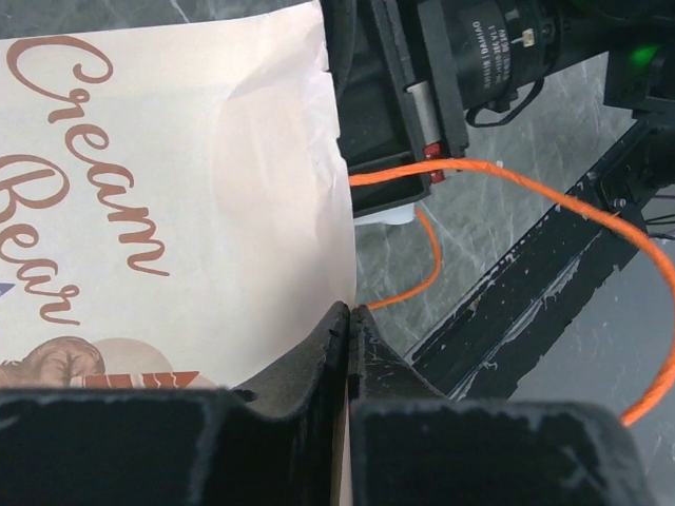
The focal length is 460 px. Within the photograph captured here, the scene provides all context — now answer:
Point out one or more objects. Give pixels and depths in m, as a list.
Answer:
- printed paper (134, 211): 0.194 m

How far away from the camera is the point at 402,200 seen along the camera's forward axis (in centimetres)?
21.4

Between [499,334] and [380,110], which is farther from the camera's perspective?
[499,334]

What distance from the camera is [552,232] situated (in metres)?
0.45

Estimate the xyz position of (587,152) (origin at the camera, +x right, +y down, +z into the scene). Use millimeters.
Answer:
(266, -107, 464)

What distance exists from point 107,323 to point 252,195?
0.285 feet

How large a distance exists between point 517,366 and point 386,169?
1.026 feet

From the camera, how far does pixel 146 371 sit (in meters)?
0.20

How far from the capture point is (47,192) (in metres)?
0.19

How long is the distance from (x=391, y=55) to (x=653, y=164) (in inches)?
17.66

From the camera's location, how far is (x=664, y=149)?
46.9cm

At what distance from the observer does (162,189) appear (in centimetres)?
19.1

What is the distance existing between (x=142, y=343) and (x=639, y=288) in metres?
0.54

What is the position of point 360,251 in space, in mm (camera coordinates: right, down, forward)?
(19, -1, 363)

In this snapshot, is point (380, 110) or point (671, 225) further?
point (671, 225)

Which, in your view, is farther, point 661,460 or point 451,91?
point 661,460

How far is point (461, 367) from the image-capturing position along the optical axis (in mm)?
409

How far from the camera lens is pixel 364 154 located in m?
0.21
